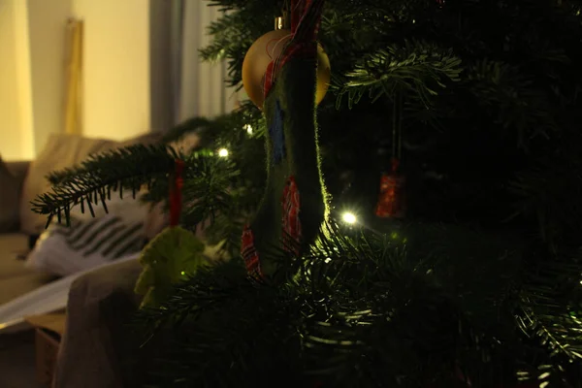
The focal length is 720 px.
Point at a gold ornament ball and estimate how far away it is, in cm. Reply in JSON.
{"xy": [269, 54], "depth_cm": 50.4}
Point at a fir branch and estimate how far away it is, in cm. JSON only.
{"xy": [104, 177], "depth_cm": 56.2}
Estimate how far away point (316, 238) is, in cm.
46.6
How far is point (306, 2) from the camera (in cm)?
47.3
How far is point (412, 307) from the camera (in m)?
0.41
